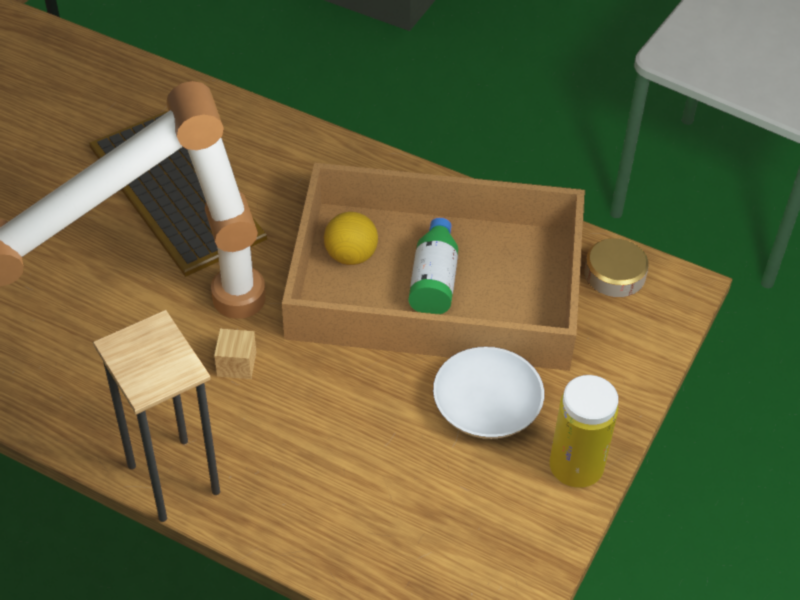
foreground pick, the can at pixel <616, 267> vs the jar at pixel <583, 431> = jar
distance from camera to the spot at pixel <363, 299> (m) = 1.9
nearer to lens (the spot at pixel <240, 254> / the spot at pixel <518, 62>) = spot at pixel <240, 254>
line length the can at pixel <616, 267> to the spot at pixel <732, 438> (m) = 1.1
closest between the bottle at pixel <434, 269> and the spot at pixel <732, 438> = bottle at pixel <434, 269>
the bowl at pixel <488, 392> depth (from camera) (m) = 1.8
